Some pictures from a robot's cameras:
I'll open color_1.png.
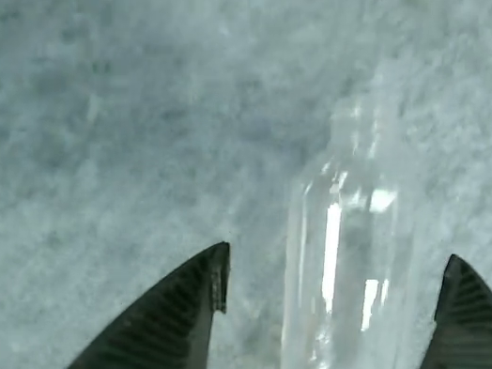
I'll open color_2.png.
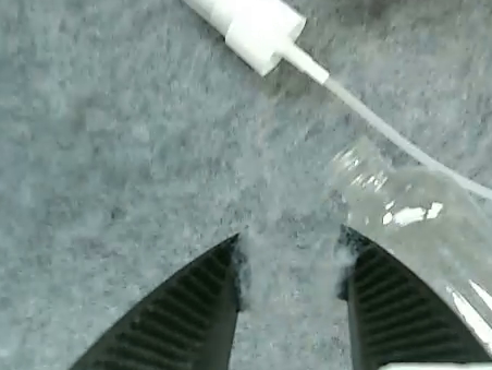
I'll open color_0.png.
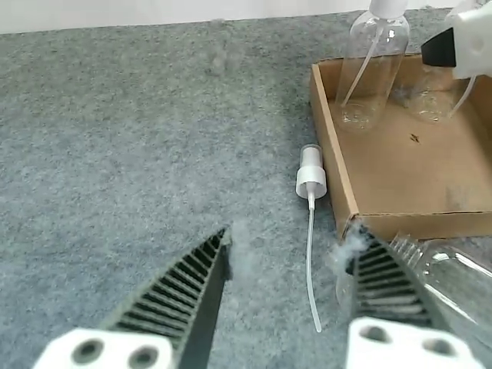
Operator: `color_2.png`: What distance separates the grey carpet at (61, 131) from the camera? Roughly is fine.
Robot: It's roughly 18cm from the lens.
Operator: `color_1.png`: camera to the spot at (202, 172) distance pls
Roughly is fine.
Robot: Looks like 15cm.
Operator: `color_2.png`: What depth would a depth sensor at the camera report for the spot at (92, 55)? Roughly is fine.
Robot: Its depth is about 18cm.
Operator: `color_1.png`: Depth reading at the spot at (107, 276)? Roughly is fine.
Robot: 16cm.
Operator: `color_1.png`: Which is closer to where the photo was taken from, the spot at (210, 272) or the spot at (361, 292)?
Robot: The nearer one is the spot at (210, 272).
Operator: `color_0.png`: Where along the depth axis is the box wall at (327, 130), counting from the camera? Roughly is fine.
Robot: Close to 26cm.
